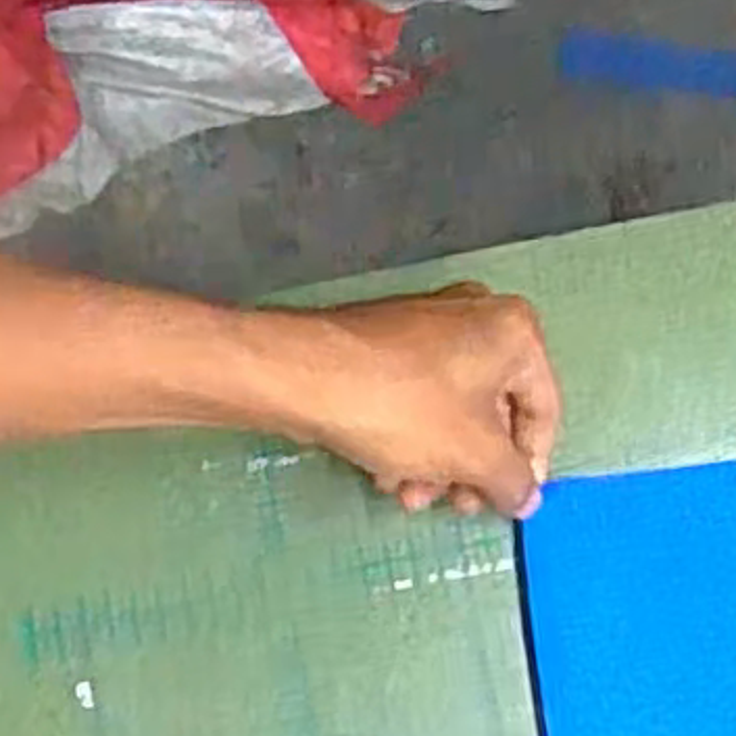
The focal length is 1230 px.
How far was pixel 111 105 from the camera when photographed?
4.553 feet

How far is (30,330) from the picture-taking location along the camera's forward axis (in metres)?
0.361

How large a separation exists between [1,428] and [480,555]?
19.3 cm

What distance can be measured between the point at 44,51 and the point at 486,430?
43.34 inches

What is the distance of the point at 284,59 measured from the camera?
1.401 m

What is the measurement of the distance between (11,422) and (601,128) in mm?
1190

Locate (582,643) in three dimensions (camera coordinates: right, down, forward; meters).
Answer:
(0.086, 0.110, 0.480)

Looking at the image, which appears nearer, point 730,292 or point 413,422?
point 413,422

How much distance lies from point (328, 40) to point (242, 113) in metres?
0.134

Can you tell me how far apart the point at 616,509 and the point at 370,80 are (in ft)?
3.344

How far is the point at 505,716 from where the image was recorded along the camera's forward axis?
46.5 cm

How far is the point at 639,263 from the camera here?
1.676ft

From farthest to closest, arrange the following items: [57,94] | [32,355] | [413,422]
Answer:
1. [57,94]
2. [413,422]
3. [32,355]

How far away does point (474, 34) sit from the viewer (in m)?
1.445

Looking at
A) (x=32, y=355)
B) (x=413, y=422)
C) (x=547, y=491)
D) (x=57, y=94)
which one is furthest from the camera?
(x=57, y=94)

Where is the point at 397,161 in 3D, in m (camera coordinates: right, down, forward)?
(0.035, -0.232, 1.408)

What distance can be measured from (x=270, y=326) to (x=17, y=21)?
1.099 m

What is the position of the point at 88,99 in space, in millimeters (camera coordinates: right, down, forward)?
(-301, -291, 1386)

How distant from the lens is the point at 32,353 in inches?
14.34

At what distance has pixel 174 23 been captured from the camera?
4.507 feet

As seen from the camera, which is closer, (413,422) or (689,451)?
(413,422)

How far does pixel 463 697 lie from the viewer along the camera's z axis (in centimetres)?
46.9
